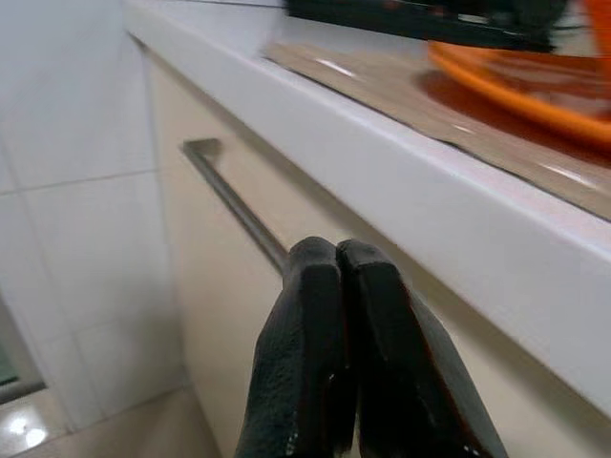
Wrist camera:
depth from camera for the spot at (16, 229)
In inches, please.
20.6

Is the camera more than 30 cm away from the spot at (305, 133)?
no

